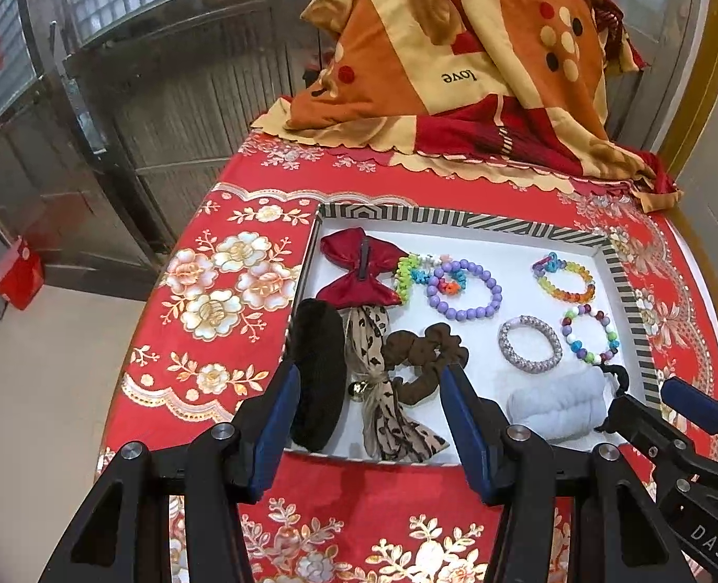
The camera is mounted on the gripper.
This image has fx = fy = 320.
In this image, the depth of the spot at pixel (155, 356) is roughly 25.5 centimetres.
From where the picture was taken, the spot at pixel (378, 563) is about 17.0 centimetres away.
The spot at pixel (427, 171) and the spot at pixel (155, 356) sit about 38.4 centimetres from each other.
